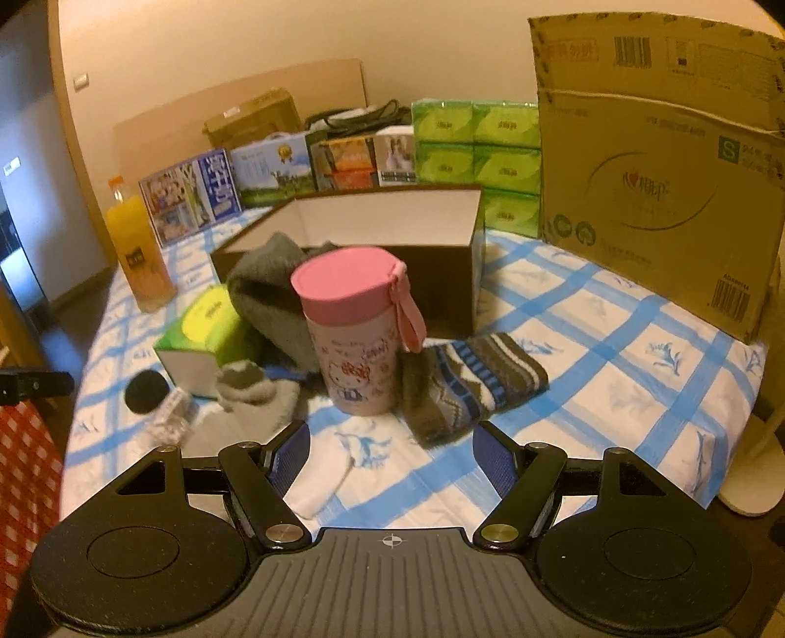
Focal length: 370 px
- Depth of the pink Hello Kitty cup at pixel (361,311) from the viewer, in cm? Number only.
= 28.4
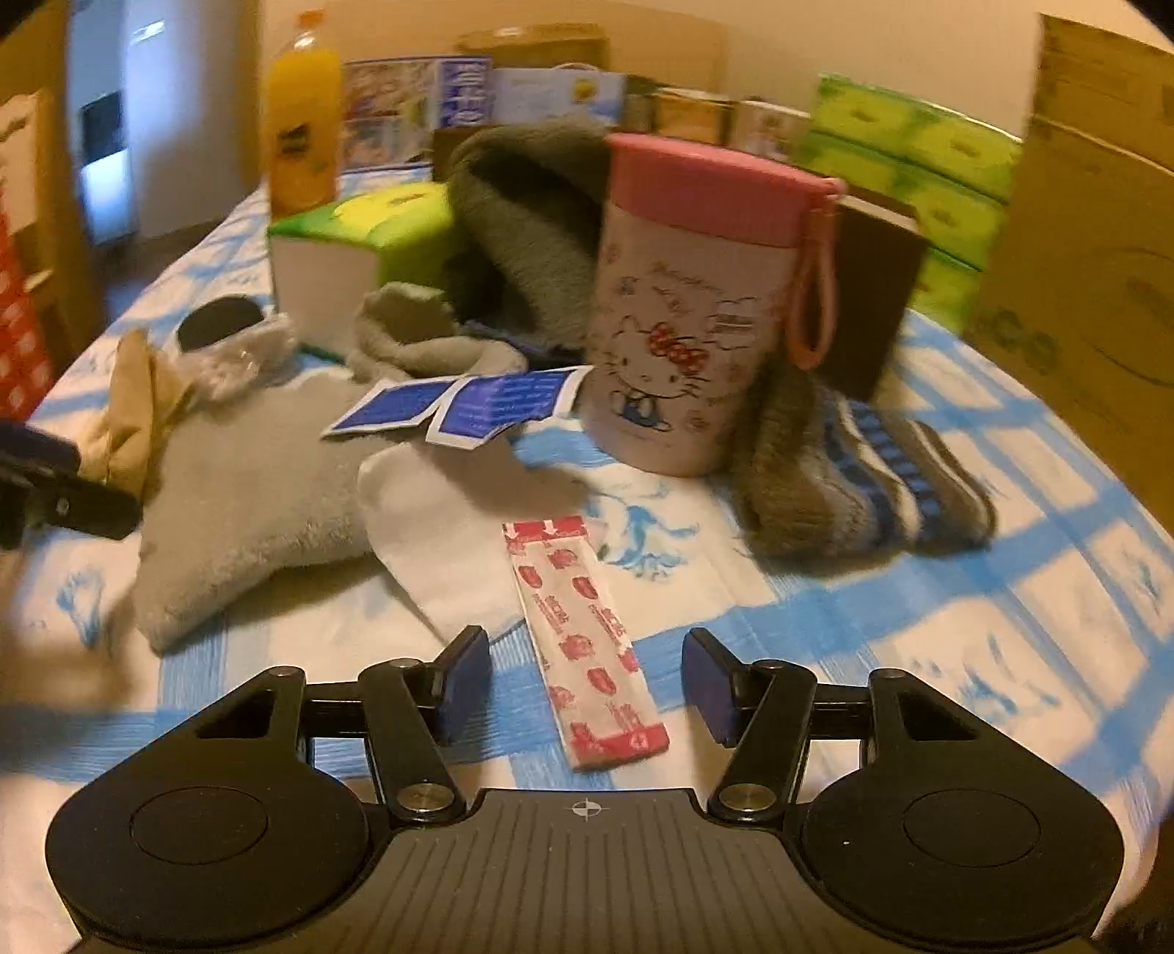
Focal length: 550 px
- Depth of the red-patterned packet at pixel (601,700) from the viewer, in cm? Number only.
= 15.4
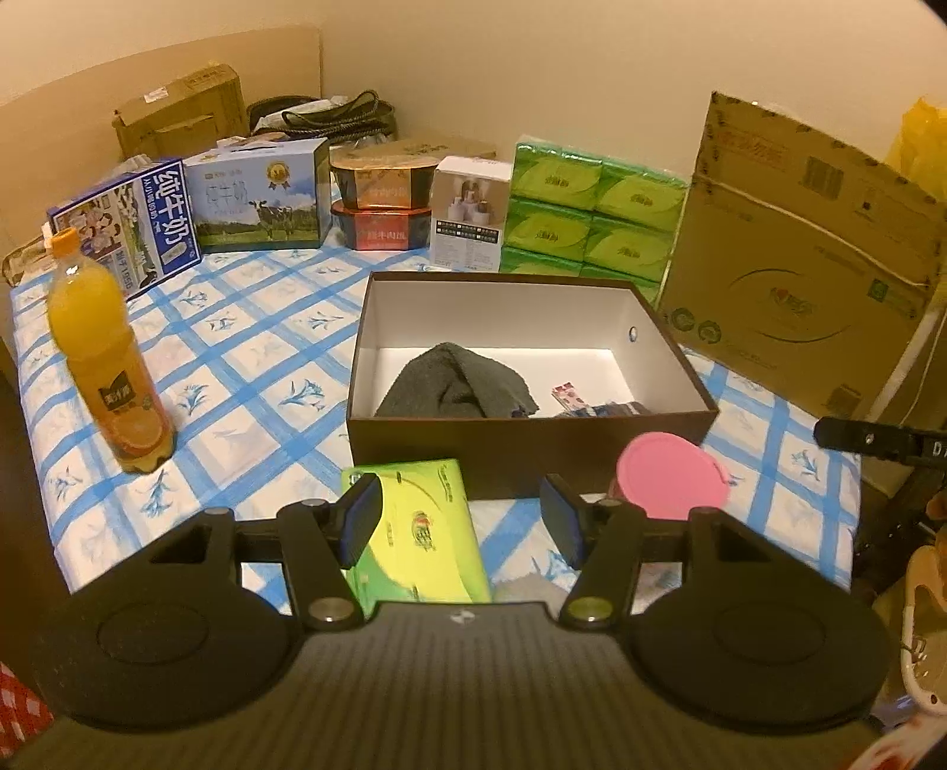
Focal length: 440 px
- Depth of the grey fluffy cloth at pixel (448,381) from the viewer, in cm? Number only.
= 47.8
